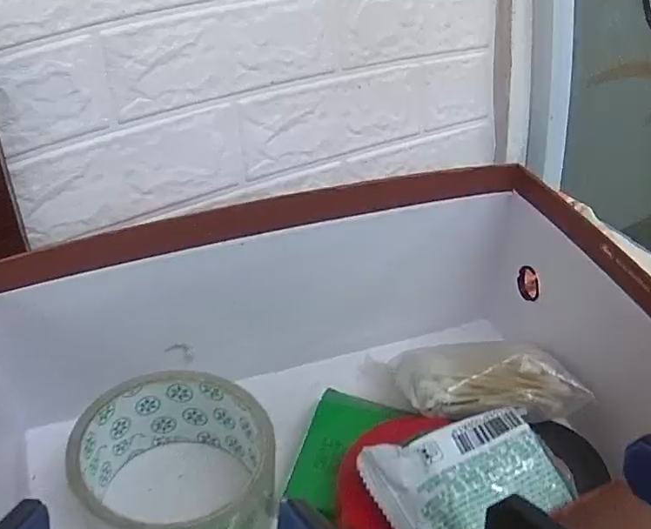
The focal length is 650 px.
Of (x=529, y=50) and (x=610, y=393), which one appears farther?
(x=529, y=50)

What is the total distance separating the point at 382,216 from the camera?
337 mm

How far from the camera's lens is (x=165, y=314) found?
0.312m

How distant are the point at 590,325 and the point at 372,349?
0.433 ft

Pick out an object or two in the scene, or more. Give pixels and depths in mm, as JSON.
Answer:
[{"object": "box", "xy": [396, 195], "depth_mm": 335}, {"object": "tape roll", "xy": [171, 476], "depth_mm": 301}]

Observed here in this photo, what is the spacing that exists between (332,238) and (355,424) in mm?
93

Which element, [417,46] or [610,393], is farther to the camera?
[417,46]

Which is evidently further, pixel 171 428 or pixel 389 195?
pixel 389 195

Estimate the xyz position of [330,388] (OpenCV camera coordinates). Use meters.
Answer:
(0.003, 0.069, 0.360)

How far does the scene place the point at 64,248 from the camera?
0.899ft

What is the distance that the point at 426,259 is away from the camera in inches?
14.31

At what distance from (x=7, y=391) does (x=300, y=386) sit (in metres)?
0.159

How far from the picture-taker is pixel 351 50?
0.545 meters

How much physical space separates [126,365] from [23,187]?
7.36 inches

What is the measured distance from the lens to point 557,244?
13.06 inches

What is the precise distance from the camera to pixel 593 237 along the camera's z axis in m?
0.303

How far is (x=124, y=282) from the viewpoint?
0.294m

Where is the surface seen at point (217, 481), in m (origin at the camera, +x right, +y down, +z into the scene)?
(-0.051, 0.106, 0.301)
